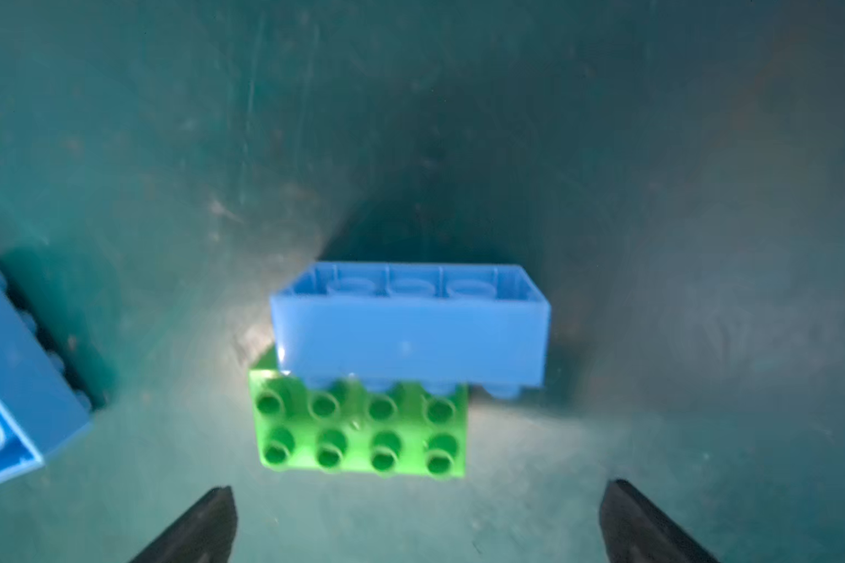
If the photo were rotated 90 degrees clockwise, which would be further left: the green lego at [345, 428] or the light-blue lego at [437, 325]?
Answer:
The green lego.
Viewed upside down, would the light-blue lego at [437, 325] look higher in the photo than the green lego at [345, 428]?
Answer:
No.
